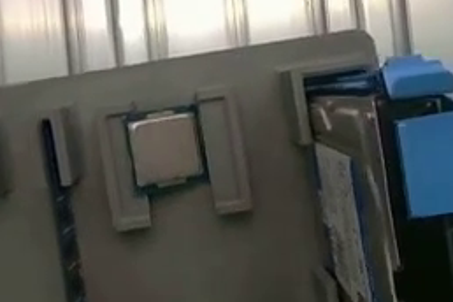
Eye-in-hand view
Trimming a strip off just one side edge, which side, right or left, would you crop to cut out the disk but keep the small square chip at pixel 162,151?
right

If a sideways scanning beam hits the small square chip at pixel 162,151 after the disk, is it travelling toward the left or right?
left

